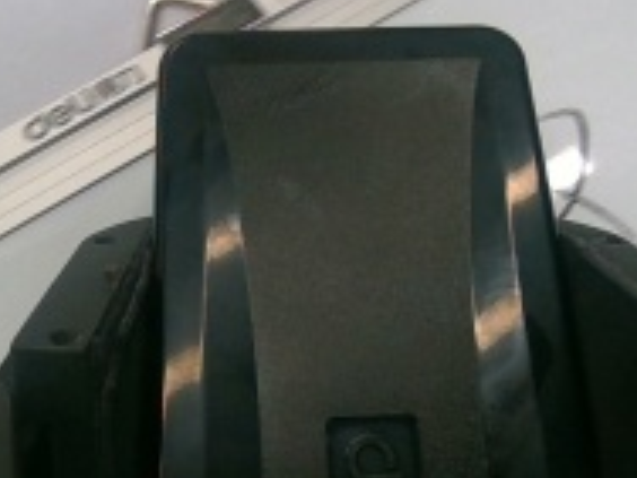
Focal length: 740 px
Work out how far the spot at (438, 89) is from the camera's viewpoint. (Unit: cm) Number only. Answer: 8.9
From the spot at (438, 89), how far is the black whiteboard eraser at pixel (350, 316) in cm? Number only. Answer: 3.1
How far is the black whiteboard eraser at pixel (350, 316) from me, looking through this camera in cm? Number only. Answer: 7.6
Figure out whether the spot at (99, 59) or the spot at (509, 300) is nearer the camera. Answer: spot at (509, 300)
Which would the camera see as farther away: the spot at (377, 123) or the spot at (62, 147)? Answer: spot at (62, 147)
